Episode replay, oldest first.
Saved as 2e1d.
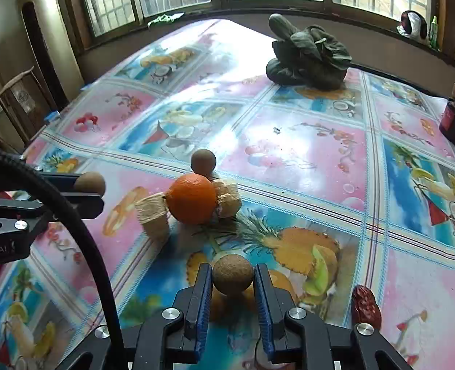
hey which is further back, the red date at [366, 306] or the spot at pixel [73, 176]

the spot at pixel [73, 176]

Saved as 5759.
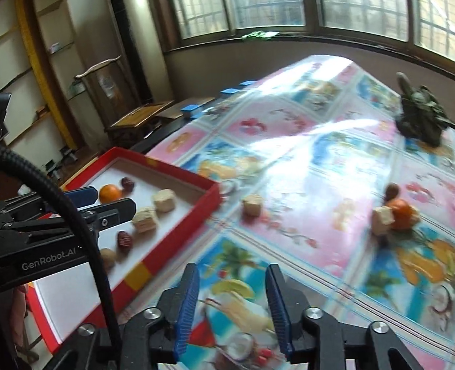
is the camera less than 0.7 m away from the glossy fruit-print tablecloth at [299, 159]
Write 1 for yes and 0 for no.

1

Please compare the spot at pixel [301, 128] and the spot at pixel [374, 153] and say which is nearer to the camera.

the spot at pixel [374, 153]

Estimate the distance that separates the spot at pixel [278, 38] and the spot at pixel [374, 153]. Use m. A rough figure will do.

roughly 1.25 m

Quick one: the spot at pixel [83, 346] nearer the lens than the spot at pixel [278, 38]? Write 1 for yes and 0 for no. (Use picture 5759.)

1

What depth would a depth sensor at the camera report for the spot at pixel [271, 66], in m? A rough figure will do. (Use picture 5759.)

roughly 1.35 m

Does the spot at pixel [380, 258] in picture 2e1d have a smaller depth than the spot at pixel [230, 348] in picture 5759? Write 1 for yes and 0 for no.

1

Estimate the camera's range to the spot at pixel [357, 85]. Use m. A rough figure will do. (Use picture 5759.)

roughly 0.45 m

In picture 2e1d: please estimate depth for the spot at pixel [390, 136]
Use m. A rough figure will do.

roughly 0.21 m

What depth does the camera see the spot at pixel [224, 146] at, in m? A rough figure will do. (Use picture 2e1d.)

roughly 0.22 m

